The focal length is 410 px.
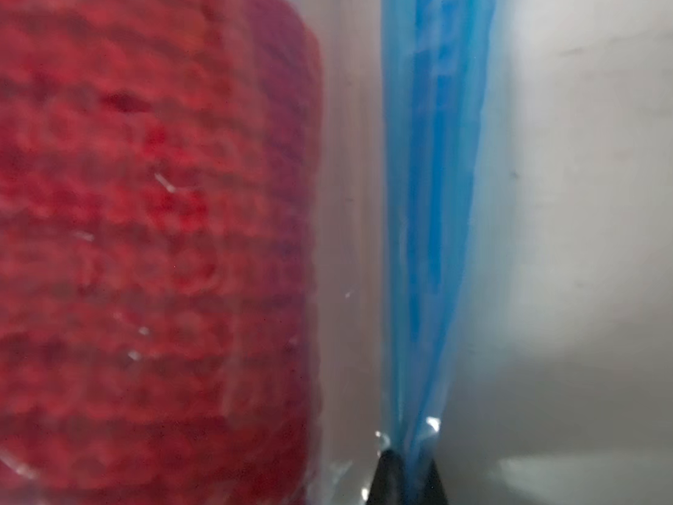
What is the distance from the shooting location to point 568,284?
67 mm

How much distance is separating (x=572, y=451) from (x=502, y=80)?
6.4cm

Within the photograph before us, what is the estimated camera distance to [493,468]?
81 mm

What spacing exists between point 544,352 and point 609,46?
0.164 ft

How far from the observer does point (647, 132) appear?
2.22 inches

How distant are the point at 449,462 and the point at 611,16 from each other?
0.09 m

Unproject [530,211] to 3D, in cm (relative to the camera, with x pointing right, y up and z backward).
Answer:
(3.5, 0.7, -7.0)

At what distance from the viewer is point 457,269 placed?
7.7cm

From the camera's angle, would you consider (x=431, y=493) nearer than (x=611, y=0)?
No

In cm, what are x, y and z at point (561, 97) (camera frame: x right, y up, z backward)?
(3.8, 2.4, -6.4)

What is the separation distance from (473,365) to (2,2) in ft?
0.29

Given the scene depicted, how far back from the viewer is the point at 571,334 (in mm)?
68

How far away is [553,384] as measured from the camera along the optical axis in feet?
0.23

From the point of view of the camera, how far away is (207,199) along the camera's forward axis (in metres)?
0.06

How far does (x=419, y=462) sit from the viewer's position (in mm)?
87

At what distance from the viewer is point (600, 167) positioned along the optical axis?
6.1 centimetres

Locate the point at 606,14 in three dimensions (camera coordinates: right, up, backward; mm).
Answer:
(43, 35, -58)

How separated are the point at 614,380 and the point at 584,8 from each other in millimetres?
58

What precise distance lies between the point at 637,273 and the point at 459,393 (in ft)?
0.13
